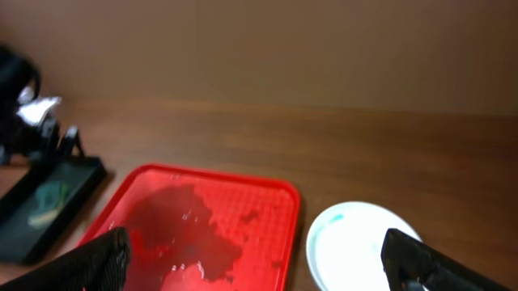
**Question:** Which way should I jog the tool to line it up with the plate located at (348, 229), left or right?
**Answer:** Right.

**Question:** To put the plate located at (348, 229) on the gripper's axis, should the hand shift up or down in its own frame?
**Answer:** Down.

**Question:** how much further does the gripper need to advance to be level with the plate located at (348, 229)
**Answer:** About 0.289 meters.

